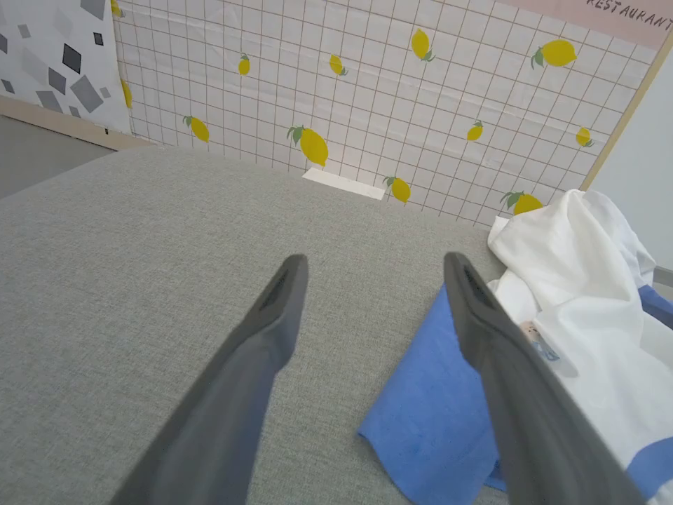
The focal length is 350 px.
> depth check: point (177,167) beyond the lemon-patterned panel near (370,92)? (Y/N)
N
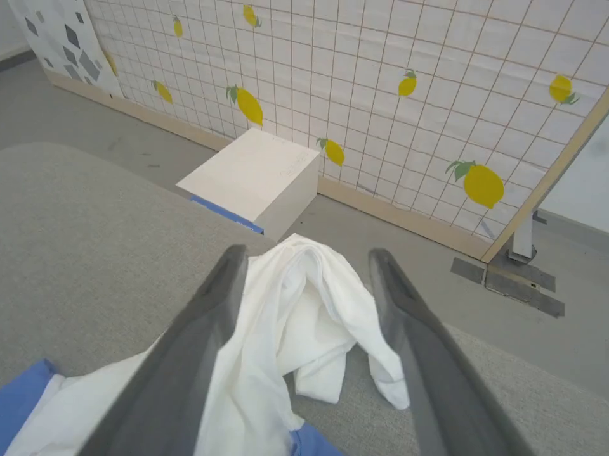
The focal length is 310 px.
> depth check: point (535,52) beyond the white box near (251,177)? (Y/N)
N
